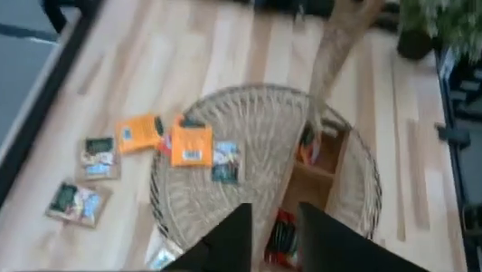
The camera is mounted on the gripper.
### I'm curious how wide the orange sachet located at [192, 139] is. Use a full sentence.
A grasp on the orange sachet located at [192, 139] requires a jaw opening of about 6.6 cm.

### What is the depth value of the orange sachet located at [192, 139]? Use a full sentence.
Along the camera's viewing axis, the orange sachet located at [192, 139] is 48.6 cm out.

